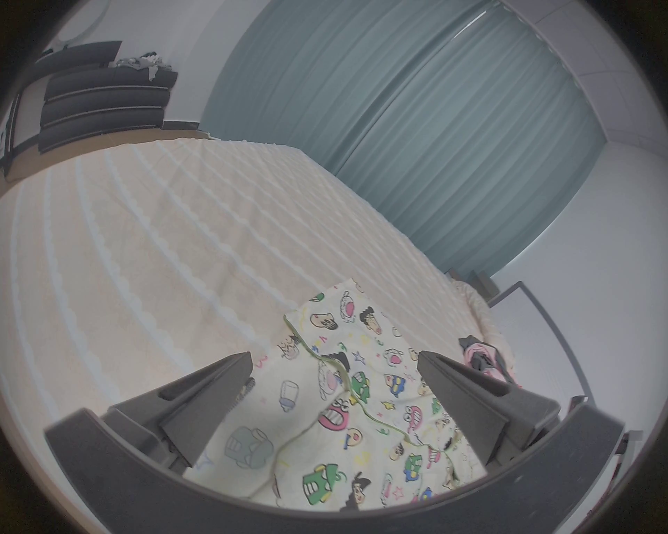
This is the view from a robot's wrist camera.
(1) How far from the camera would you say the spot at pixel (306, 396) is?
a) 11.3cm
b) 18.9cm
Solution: b)
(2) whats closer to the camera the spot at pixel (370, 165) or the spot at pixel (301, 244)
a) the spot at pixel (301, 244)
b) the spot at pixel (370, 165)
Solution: a)
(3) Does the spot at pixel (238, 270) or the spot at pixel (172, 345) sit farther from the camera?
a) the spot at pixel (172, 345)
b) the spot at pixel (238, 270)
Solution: b)
